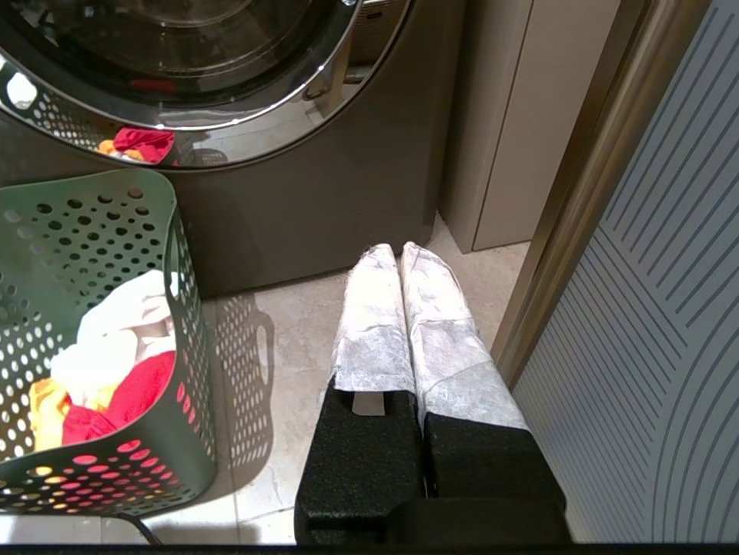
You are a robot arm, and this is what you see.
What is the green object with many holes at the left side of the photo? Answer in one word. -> Basket
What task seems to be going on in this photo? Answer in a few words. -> Doing the laundry
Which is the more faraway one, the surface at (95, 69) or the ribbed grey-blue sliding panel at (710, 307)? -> The surface at (95, 69)
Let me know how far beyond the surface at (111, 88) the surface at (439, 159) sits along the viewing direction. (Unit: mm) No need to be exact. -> 234 mm
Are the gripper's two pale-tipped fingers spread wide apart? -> No, they're close together
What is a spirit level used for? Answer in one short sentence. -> It shows whether a surface is perfectly horizontal or vertical.
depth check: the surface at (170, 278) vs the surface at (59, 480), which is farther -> The surface at (170, 278)
